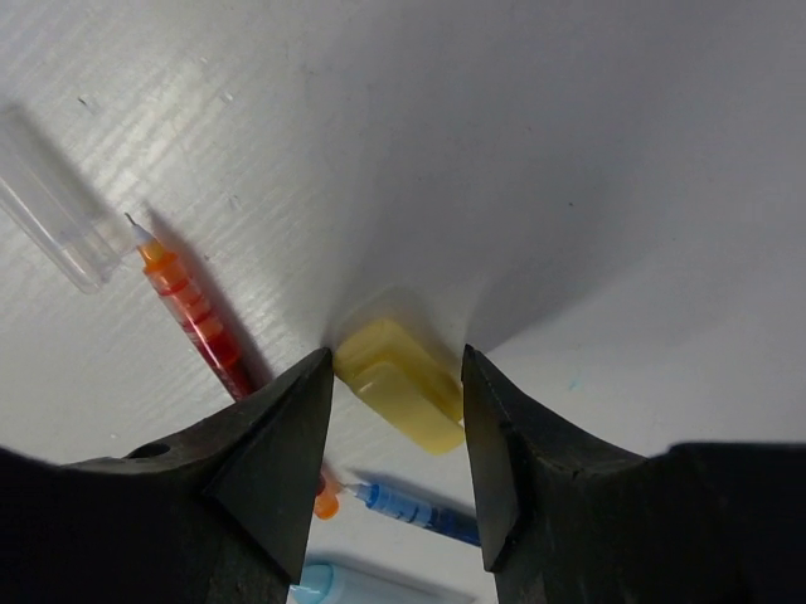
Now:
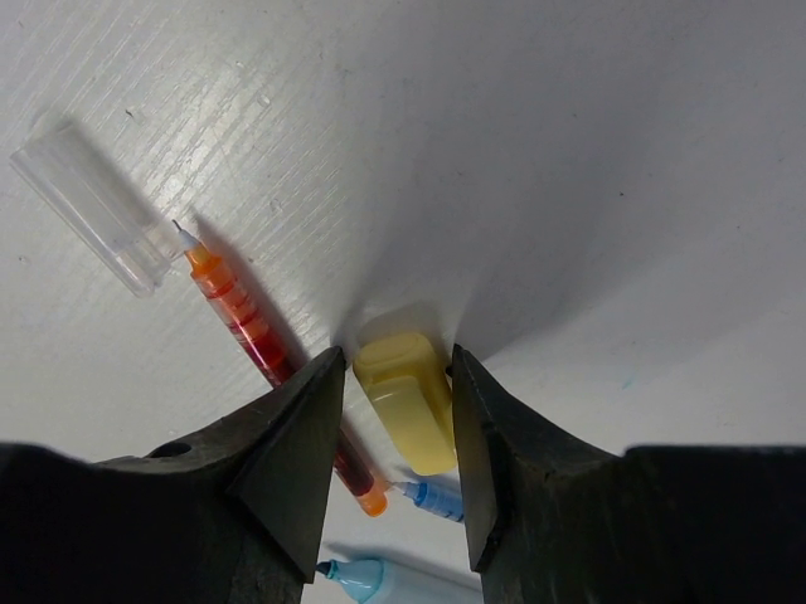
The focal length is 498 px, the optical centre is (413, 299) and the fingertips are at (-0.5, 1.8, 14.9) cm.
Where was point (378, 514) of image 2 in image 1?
[329, 516]
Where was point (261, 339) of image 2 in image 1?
[215, 338]
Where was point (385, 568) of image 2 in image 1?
[335, 572]
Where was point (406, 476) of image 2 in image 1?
[358, 478]
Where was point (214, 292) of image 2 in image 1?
[168, 289]
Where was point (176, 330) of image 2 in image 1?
[124, 328]
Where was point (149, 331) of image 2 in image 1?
[94, 329]
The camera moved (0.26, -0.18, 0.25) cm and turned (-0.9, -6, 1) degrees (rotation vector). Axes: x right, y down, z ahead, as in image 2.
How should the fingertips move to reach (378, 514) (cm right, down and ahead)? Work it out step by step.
Same point in image 1: (329, 516)
Lens distortion: small
With the camera's turn undone = (329, 516) rotated by (0.9, 6, -1) degrees = (386, 505)
Disparity in y = 505 - 514 = -9 px, too small to triangulate
Depth ≈ 18.2 cm
Right of the camera = (x - centre x) * depth / focal length = (378 - 413) * 18.2 / 498 = -1.3 cm
Down from the camera = (y - centre y) * depth / focal length = (514 - 299) * 18.2 / 498 = 7.9 cm
Offset = (right, down, depth) - fingertips = (-1.3, 7.9, 18.2) - (-0.5, 1.8, 14.9) = (-0.8, 6.1, 3.3) cm
Would the fingertips close on that exact spot? no
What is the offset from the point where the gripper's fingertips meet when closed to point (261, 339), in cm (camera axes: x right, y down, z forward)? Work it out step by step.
Same point in image 1: (215, 338)
Lens distortion: small, but there's too little parallax to triangulate reliably
Depth ≈ 13.8 cm
Right of the camera = (x - centre x) * depth / focal length = (261 - 413) * 13.8 / 498 = -4.2 cm
Down from the camera = (y - centre y) * depth / focal length = (339 - 299) * 13.8 / 498 = 1.1 cm
Offset = (right, down, depth) - fingertips = (-4.2, 1.1, 13.8) - (-0.5, 1.8, 14.9) = (-3.7, -0.7, -1.1) cm
Would the fingertips close on that exact spot? maybe
